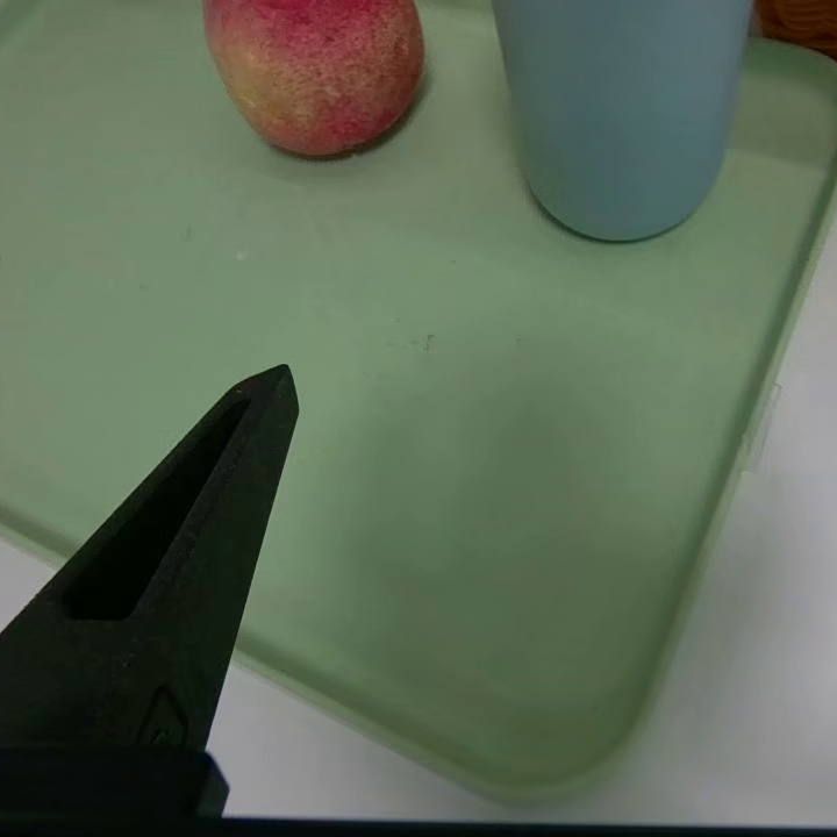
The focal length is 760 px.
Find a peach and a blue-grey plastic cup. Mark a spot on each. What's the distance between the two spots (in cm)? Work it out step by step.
Peach: at (317, 59), depth ≈ 24.7 cm
Blue-grey plastic cup: at (622, 65), depth ≈ 18.5 cm
Gap in the image plane ≈ 9.7 cm
Depth gap = 24.7 - 18.5 = 6.2 cm
Distance = √(gap in the image plane² + depth gap²) = √(9.7² + 6.2²) = 11.5 cm
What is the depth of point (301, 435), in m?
0.247
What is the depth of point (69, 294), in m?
0.284
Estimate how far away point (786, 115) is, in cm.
27.7
